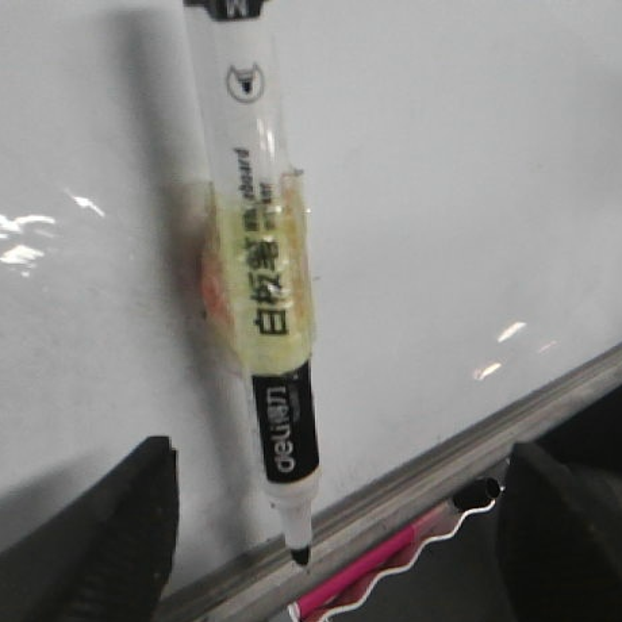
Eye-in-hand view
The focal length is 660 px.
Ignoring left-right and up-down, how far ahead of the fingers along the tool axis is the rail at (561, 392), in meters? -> 0.151 meters
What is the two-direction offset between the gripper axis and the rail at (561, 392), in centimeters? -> 9.3 centimeters right / 6.4 centimeters down
